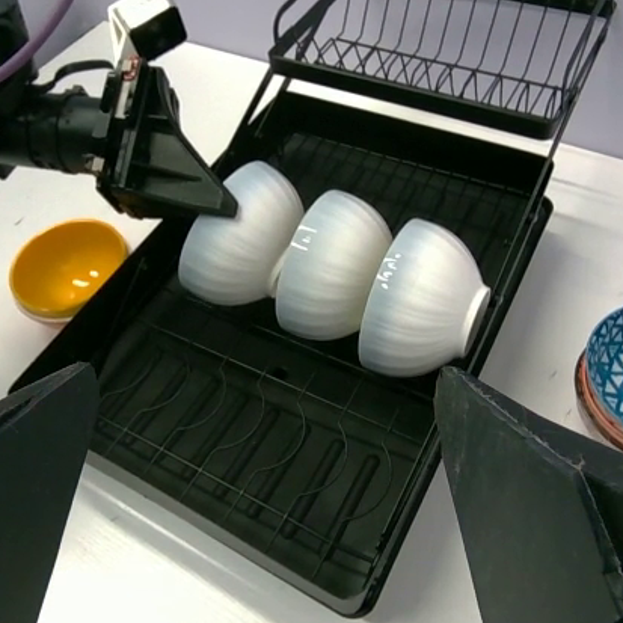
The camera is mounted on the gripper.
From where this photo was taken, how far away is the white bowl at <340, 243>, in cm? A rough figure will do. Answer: The camera is 42 cm from the white bowl at <340, 243>.
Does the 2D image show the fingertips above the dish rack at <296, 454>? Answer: Yes.
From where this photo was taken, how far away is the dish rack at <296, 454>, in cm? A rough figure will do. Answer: The camera is 46 cm from the dish rack at <296, 454>.
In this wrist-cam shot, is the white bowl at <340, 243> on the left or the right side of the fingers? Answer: The answer is right.
